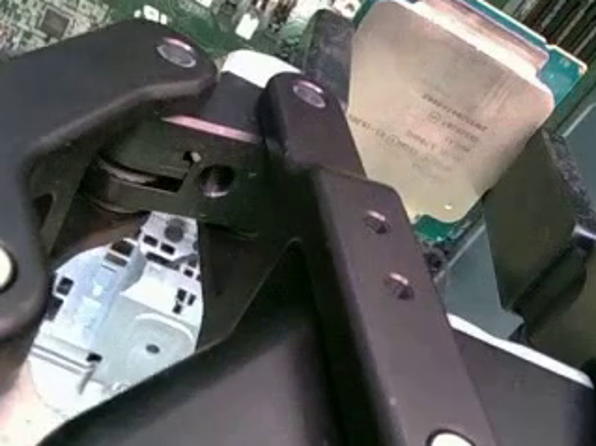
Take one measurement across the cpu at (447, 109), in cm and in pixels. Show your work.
Real size: about 4.0 cm
Edge pixels: (352, 50), (517, 153)
Apparent size = sqrt((517 - 352)^2 + (153 - 50)^2) = 195 px
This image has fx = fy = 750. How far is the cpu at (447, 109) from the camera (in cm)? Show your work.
Depth = focal length * real size / apparent size = 750 * 4.0 / 195 = 15.4 cm
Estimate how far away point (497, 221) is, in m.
0.15
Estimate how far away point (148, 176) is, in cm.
10.2
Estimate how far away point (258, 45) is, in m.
0.33
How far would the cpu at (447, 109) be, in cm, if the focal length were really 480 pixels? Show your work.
Depth = focal length * real size / apparent size = 480 * 4.0 / 195 = 9.8 cm
